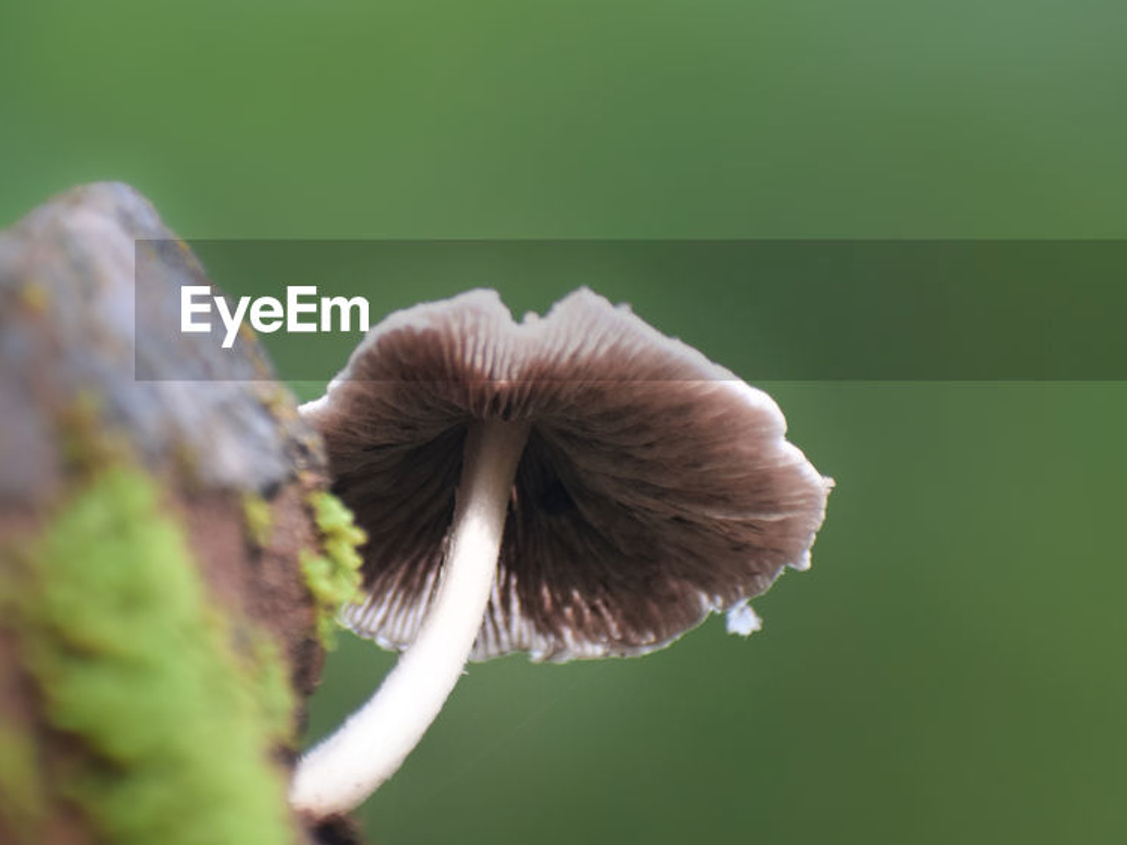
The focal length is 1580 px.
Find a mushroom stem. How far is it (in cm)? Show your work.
Pixel: (433, 640)
Edge pixels: (337, 812), (525, 424)
Span in the image = √((525 - 337)² + (812 - 424)²) = 431 px
True span ≈ 1.9 cm
Depth = focal length · true span / span in the image = 1580 · 1.9 / 431 = 7.0 cm
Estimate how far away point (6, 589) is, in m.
0.04
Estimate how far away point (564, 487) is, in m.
0.08
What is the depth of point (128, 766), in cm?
4.5
